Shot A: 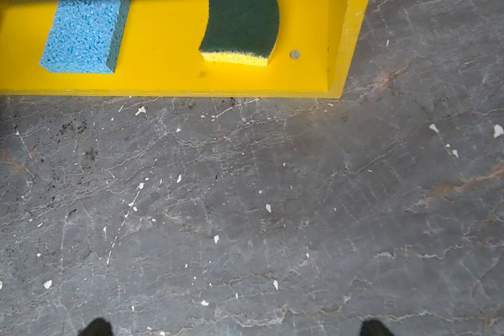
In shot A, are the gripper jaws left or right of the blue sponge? right
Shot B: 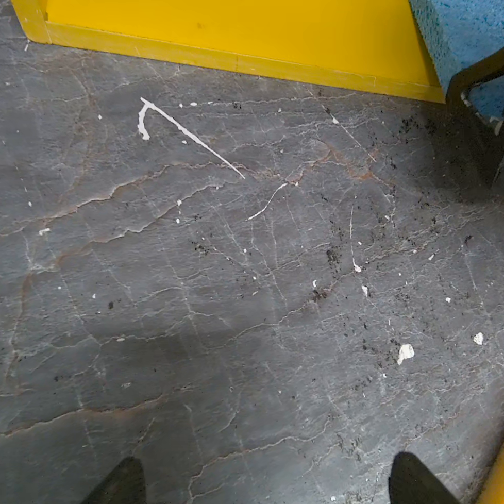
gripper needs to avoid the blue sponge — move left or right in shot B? left
